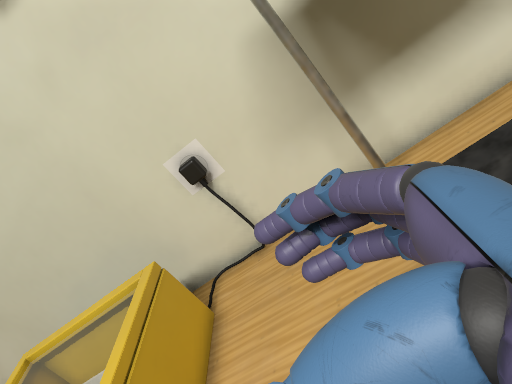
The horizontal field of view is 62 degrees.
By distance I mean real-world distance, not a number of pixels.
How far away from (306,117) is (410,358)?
647 millimetres

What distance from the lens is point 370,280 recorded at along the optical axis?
54.8cm

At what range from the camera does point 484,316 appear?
2.98 inches

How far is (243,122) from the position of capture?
2.324 feet

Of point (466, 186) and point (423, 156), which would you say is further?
point (423, 156)

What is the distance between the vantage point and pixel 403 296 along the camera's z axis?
8.4 cm

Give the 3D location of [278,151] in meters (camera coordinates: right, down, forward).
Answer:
(0.039, -0.070, 0.732)

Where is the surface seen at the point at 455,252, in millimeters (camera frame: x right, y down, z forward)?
(44, 13, 92)

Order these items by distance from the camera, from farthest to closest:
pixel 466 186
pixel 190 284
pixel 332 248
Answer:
pixel 190 284 > pixel 332 248 > pixel 466 186

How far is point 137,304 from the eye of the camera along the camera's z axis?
594 mm

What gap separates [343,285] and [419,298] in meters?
0.513

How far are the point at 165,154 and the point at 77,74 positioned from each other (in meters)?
0.186

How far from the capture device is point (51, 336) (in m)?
0.747

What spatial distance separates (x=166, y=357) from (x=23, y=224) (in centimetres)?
42.2

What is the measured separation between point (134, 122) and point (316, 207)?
1.906 ft

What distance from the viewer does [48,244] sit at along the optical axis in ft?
2.692

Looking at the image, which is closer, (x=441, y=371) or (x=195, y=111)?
(x=441, y=371)

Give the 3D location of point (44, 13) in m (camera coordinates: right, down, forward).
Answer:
(-0.316, -0.266, 0.632)

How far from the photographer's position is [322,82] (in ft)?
1.781

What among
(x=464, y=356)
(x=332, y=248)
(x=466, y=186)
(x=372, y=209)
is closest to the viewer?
(x=464, y=356)

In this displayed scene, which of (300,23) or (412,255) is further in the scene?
(300,23)

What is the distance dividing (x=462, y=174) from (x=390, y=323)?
5.0 cm

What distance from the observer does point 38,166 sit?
74.6cm
